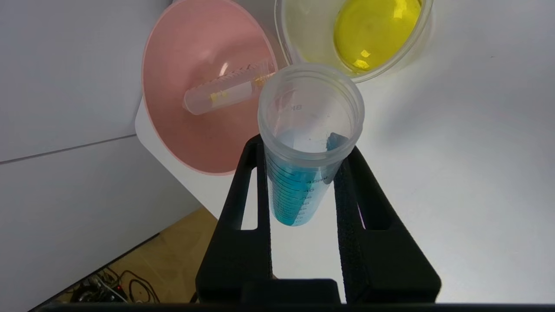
How far back from the lens is the spot at [423, 142]?
23.8 cm

What's the z-distance of the spot at [323, 224] from the camera?
30.4 cm

Say the depth of the spot at [533, 206].
21.3 cm

Distance of the spot at [104, 244] relative to the spot at [423, 142]?
61.4 cm

